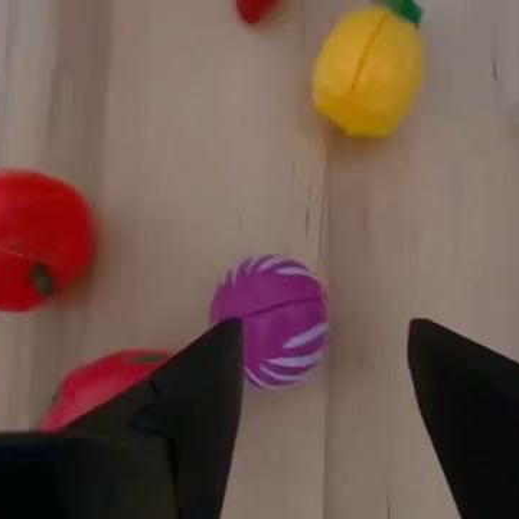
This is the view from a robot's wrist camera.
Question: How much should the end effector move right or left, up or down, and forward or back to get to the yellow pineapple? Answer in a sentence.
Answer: For the jaws to reach the yellow pineapple, they need to travel 24 millimetres right, 66 millimetres up and 113 millimetres forward.

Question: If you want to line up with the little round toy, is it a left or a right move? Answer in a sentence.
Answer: In this image, the little round toy sits on the gripper's left.

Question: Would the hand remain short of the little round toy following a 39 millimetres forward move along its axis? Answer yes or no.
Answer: yes

